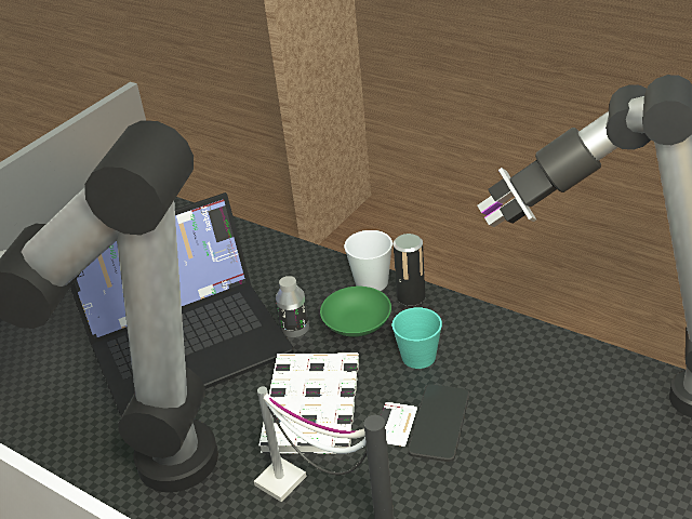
[request] Can you tell how far point column 370, row 305 is from the camera?
a: 0.19 meters b: 1.74 meters c: 0.40 meters d: 0.84 meters
[reply] b
[request] Compare the depth of the bowl at column 356, row 310 and the phone at column 439, row 423. Which is farther?
a: the phone b: the bowl
[reply] b
[request] Does point column 226, row 504 appear closer to the camera than the bottle at column 292, row 308 in this picture?
a: No b: Yes
[reply] b
